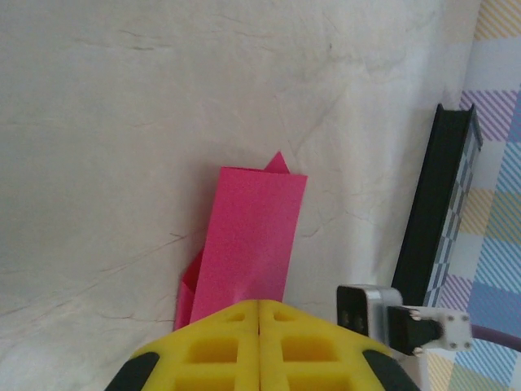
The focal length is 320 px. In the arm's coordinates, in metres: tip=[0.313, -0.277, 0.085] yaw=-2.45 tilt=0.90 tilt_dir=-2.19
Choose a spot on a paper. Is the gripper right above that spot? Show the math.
Paper: pixel (241, 264)
Going straight down, the gripper lands at: (136, 257)
Offset right in the picture ≈ 0.032 m
Offset up in the picture ≈ -0.006 m
Picture right, in the arm's axes = (cos(yaw), sin(yaw)) = (cos(-2.45), sin(-2.45)) = (-0.770, -0.638)
Picture up, in the arm's axes = (-sin(yaw), cos(yaw)) = (0.638, -0.770)
Move = offset right * picture right + offset up * picture up = 0.032 * (-0.770, -0.638) + (-0.006) * (0.638, -0.770) = (-0.028, -0.016) m
Target = tip + move = (0.313, -0.277) + (-0.028, -0.016) = (0.285, -0.293) m
Distance to move = sqrt((-0.028)^2 + (-0.016)^2) = 0.032 m
Lined up (within 0.02 m)? 0.032 >= 0.02, so no
